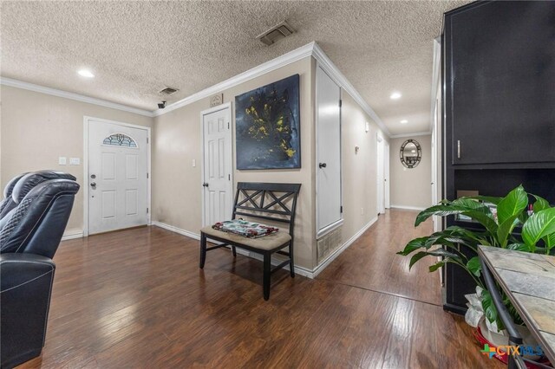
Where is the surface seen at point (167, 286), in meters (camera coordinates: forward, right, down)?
(2.04, -1.01, 0.94)

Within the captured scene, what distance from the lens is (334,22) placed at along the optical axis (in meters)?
1.82

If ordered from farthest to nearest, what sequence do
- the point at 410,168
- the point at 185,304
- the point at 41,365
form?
the point at 410,168, the point at 185,304, the point at 41,365

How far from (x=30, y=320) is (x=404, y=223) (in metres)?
5.28

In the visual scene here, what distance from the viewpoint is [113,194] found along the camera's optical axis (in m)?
3.94

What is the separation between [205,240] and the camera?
2346mm

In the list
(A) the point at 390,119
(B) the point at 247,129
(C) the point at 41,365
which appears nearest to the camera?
(C) the point at 41,365

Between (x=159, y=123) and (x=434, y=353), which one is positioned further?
(x=159, y=123)

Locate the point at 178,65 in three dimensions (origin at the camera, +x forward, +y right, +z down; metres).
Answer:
(2.55, -1.14, -1.37)

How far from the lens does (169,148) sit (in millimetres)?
4086

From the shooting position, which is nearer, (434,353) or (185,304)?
(434,353)

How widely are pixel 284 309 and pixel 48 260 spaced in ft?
4.91

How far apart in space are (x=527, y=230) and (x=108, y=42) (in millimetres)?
3373

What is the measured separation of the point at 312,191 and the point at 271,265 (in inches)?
38.0

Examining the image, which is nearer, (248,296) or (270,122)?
(248,296)

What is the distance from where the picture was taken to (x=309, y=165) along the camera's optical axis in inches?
87.7

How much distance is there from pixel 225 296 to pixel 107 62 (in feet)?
9.25

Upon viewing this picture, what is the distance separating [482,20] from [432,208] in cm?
131

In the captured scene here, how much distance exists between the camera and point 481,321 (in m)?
1.32

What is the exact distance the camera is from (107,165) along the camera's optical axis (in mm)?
3879

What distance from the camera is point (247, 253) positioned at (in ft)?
9.11

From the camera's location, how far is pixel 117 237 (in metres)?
3.57

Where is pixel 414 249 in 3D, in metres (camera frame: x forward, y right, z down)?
(1.37, 0.85, 0.40)
